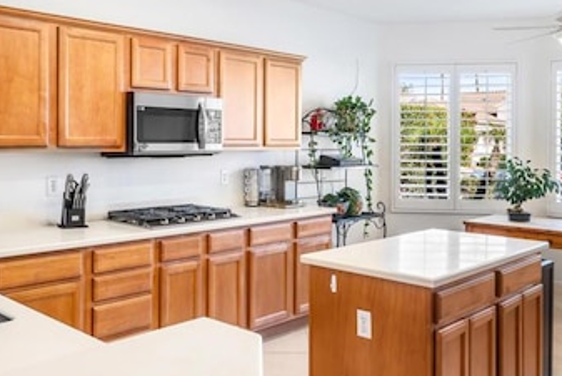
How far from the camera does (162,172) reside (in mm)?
4229

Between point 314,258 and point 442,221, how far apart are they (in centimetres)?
391

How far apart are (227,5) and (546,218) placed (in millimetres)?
3864

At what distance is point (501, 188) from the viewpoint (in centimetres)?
560

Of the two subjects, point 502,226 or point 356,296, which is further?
point 502,226

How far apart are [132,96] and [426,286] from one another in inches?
85.5

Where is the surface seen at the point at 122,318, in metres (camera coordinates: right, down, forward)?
(-0.92, 0.75, 3.34)

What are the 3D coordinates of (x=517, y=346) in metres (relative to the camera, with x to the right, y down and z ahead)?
(1.18, 0.78, 3.06)

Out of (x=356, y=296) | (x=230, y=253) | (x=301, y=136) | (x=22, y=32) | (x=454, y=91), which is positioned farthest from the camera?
(x=454, y=91)

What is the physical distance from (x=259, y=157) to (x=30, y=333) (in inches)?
143

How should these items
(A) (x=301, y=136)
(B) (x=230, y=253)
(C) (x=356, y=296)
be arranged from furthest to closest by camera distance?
1. (A) (x=301, y=136)
2. (B) (x=230, y=253)
3. (C) (x=356, y=296)

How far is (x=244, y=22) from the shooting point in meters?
4.79

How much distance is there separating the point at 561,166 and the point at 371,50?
2.25 metres

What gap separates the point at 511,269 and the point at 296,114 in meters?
2.40

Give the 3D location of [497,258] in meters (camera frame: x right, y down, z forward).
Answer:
(1.01, 0.32, 2.83)

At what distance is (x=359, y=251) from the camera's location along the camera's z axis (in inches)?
113

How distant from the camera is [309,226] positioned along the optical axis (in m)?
4.58

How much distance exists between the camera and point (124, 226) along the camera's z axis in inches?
141

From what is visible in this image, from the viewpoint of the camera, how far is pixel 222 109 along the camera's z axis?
4173 mm

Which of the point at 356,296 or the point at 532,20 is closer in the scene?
the point at 356,296

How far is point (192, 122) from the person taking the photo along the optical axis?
156 inches

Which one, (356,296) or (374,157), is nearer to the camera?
(356,296)

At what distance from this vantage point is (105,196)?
3878 mm
